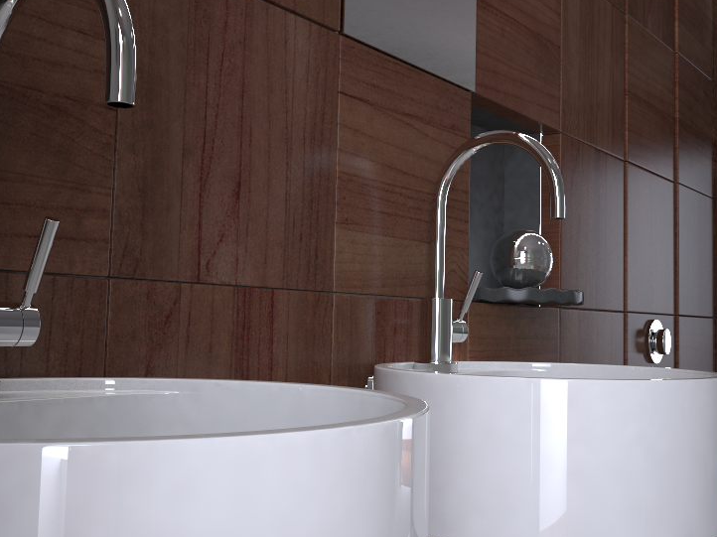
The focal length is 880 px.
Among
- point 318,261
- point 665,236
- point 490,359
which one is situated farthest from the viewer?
point 665,236

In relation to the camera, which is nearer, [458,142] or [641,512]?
[641,512]

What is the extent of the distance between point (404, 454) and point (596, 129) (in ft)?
4.50

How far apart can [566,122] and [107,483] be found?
1.38 m

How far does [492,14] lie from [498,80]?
105mm

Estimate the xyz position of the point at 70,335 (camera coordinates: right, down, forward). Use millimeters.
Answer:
(-249, 58, 778)

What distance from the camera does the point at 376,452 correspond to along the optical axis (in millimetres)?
435

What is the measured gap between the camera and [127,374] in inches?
32.5

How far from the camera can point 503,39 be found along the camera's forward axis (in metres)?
1.41

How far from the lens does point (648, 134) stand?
6.34 ft

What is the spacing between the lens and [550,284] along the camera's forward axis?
157cm

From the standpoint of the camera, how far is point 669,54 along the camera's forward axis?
6.75 feet

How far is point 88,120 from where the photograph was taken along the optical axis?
2.61ft

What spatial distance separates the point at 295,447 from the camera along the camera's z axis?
39cm

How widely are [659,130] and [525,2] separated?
2.19 ft

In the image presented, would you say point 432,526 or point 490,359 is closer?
point 432,526

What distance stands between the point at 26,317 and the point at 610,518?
1.81 ft

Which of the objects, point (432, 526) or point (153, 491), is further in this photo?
point (432, 526)

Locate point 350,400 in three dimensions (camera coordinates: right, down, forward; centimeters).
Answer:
(-1, 10, 66)

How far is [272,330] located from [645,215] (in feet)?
3.89

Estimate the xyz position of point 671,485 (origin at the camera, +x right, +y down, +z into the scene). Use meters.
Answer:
(0.31, 0.21, 0.85)

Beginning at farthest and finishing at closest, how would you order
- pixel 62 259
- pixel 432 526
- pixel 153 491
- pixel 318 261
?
pixel 318 261 → pixel 432 526 → pixel 62 259 → pixel 153 491

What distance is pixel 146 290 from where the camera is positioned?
2.76 feet
